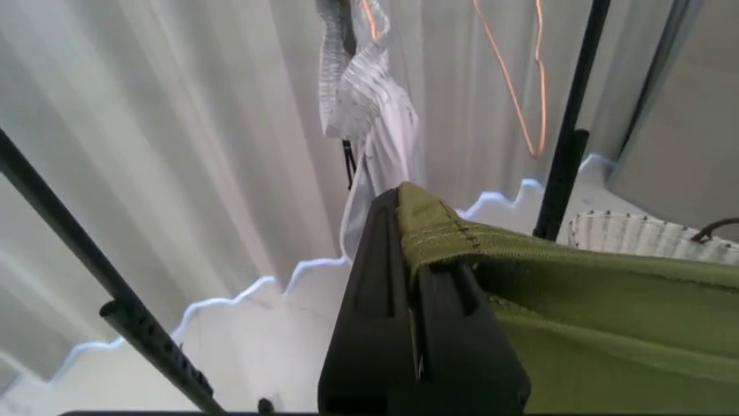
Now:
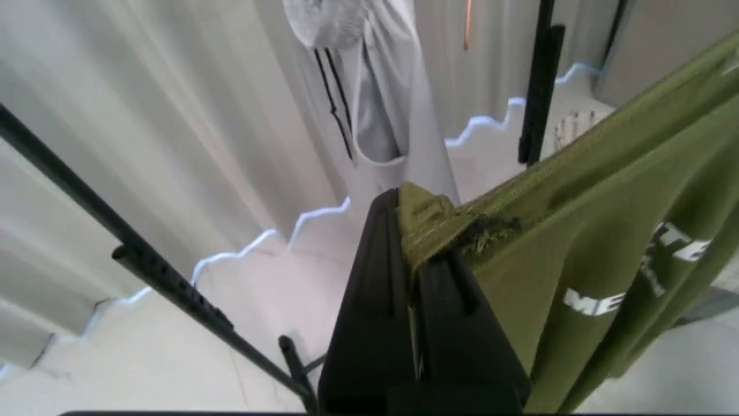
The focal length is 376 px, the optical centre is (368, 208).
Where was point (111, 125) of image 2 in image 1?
[130, 161]
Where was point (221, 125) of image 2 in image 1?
[237, 173]
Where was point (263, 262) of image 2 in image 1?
[256, 314]
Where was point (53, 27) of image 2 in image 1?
[96, 67]
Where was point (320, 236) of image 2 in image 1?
[318, 293]
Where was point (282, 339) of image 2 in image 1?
[262, 402]
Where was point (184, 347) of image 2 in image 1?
[157, 395]
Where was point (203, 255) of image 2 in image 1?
[196, 299]
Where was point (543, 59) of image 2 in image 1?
[564, 160]
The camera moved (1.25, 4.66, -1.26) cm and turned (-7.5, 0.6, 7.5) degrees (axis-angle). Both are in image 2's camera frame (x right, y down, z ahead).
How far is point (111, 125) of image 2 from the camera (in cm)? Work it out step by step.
In image 1: (130, 161)
Lens distortion: small
With the camera's turn undone = (130, 161) rotated by (7.5, -0.6, -7.5) degrees = (112, 143)
Disparity in y = 143 - 125 = 18 px
Pixels from centre = 143 - 208 = -65 px
Depth = (focal length * move down - pixels from centre * move ahead) / disparity = (376 * 4.66 - (-65) * (-1.26)) / 18 = (1752.16 - 81.9) / 18 = 1670.26 / 18 = 92.8 cm
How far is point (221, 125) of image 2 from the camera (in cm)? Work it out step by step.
In image 1: (237, 173)
Lens distortion: small
With the camera's turn undone = (237, 173) rotated by (7.5, -0.6, -7.5) degrees = (223, 141)
Disparity in y = 141 - 125 = 16 px
Pixels from centre = 141 - 208 = -67 px
Depth = (focal length * move down - pixels from centre * move ahead) / disparity = (376 * 4.66 - (-67) * (-1.26)) / 16 = (1752.16 - 84.42) / 16 = 1667.74 / 16 = 104.2 cm
